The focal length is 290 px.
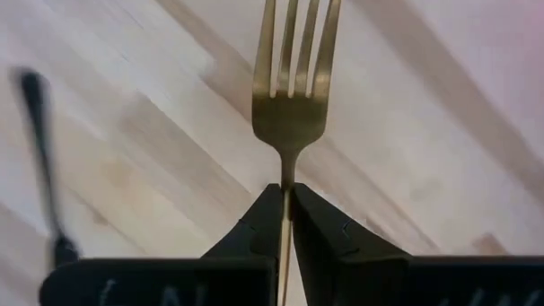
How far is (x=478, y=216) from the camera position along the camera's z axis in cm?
17.3

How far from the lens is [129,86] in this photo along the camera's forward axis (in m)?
0.16

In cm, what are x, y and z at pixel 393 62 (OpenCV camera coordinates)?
(6.2, -4.6, 14.9)

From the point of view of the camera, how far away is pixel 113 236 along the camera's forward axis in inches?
7.86

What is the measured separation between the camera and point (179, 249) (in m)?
0.20

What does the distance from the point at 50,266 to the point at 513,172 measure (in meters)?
0.31

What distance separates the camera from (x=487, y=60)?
14.5 centimetres

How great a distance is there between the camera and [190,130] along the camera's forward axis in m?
0.17

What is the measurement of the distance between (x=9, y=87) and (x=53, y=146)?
4.2cm

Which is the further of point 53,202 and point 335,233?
point 53,202

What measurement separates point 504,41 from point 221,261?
17.2 cm

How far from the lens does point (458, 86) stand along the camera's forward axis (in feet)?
0.49

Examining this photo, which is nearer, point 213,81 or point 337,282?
point 337,282

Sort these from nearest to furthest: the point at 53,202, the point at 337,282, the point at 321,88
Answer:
the point at 337,282 → the point at 321,88 → the point at 53,202

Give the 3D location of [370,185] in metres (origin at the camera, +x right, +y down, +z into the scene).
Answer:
(0.057, 0.019, 0.172)

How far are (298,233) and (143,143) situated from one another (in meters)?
0.12

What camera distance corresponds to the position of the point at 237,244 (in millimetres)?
63

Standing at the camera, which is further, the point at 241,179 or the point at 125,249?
the point at 125,249

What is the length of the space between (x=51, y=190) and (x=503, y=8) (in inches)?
10.94

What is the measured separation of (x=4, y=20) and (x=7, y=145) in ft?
0.25

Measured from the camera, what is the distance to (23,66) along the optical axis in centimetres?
16.4

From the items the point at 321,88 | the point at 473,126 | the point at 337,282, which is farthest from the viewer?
the point at 473,126

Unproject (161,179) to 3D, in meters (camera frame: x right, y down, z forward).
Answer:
(-0.070, 0.017, 0.182)
